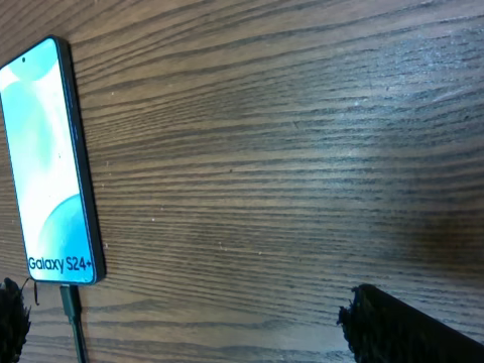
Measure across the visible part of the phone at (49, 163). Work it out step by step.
Physical size ≈ 15.5 cm
Edge pixels: (30, 48), (69, 283)
Size in pixels = √((69 − 30)² + (283 − 48)²) = 238 px
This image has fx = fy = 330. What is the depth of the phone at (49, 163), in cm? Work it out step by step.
Depth = focal length × physical size / size in pixels = 330 × 15.5 / 238 = 21.5 cm
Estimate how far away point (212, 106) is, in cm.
15.7
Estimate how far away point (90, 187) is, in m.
0.204
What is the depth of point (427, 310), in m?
0.119
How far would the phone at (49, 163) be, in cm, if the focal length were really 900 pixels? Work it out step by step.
Depth = focal length × physical size / size in pixels = 900 × 15.5 / 238 = 58.6 cm
